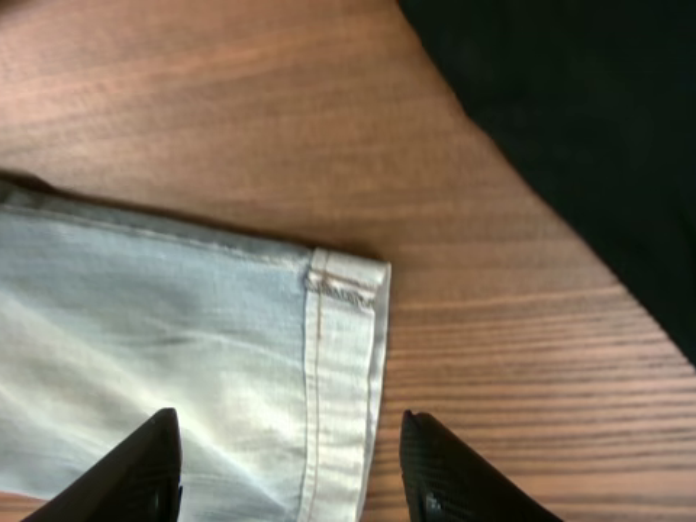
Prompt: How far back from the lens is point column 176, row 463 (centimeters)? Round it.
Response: Estimated at 9 centimeters.

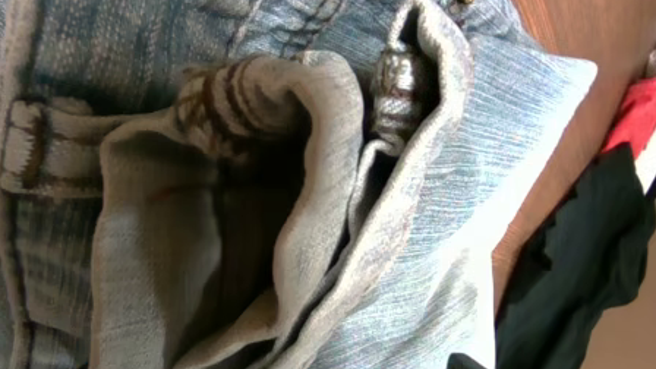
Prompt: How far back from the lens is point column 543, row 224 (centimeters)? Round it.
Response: Estimated at 50 centimeters.

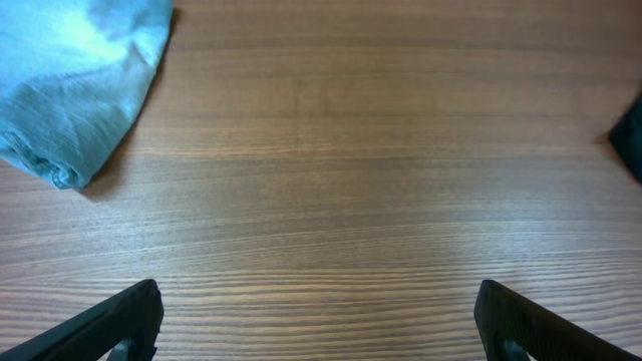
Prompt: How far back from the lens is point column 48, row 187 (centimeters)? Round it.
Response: Estimated at 33 centimeters.

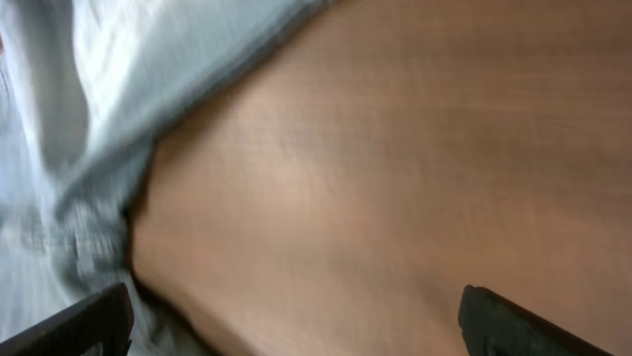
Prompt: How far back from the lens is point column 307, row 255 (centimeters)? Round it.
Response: Estimated at 18 centimeters.

